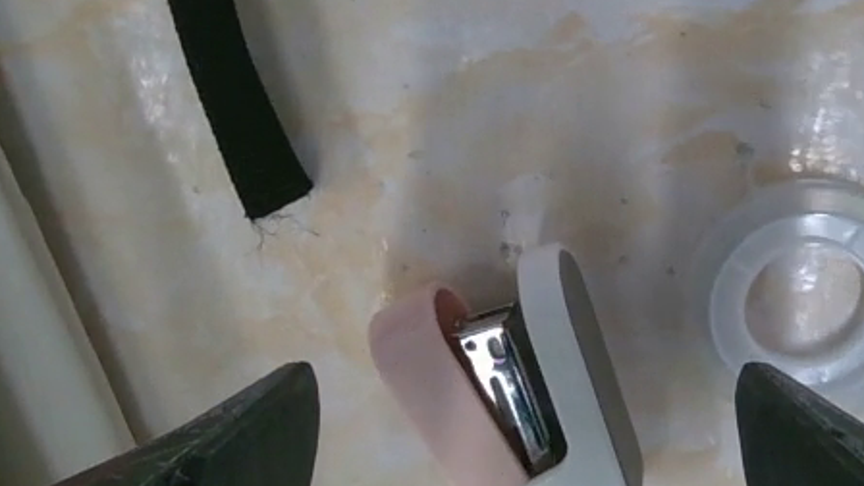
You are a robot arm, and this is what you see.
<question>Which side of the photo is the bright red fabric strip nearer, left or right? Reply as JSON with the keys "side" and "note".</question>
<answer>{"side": "left", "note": "The fabric strip is black, not bright red."}</answer>
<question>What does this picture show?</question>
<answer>A pink and white stapler, a black fabric strip and a clear ring-shaped object lie on a shiny marbled surface, with dark gripper fingers at the lower edges and something cream-coloured along the left.</answer>
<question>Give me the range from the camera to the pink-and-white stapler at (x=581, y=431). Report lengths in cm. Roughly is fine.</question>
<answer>16</answer>
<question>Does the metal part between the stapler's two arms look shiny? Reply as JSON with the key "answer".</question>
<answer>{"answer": "yes"}</answer>
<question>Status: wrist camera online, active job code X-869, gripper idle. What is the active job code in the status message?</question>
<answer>X-869</answer>
